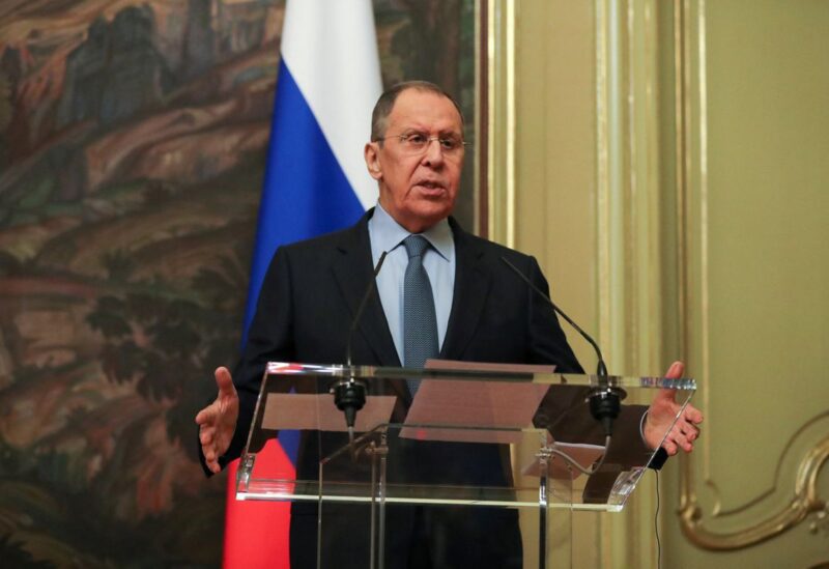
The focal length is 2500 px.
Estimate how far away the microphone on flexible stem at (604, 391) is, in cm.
438.3
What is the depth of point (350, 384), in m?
4.219
